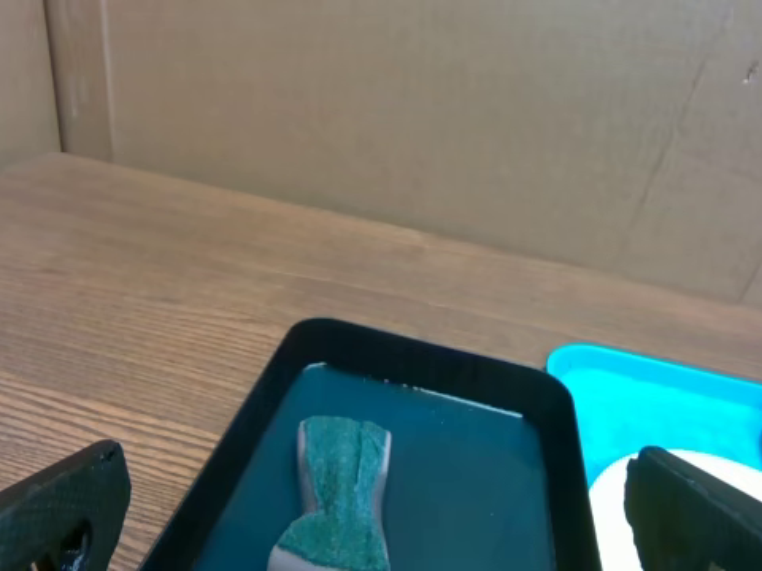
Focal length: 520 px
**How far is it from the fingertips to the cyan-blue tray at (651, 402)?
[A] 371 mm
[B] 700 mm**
A

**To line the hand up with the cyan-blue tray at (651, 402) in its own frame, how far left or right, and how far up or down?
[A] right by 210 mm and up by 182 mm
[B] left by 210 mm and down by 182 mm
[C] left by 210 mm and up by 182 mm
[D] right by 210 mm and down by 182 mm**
D

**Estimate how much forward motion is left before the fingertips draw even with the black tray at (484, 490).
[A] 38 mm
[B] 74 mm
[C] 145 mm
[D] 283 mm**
C

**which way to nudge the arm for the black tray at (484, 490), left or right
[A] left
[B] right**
B

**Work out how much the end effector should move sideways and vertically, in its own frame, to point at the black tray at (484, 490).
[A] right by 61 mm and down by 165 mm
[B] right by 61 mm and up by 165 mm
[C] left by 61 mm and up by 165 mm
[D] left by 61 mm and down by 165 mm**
A

